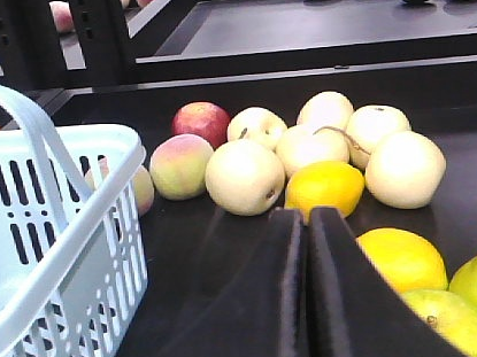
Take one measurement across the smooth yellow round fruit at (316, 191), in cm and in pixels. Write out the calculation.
Physical size ≈ 8.0 cm
Edges: (285, 191), (362, 191)
Size in pixels = 362 − 285 = 77 px
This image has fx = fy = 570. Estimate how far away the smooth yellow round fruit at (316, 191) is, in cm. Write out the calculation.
Depth = focal length × physical size / size in pixels = 570 × 8.0 / 77 = 59.2 cm
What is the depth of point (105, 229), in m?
0.424
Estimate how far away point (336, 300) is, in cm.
8.1
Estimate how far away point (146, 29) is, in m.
1.183
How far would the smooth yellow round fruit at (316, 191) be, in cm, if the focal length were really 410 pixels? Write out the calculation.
Depth = focal length × physical size / size in pixels = 410 × 8.0 / 77 = 42.6 cm
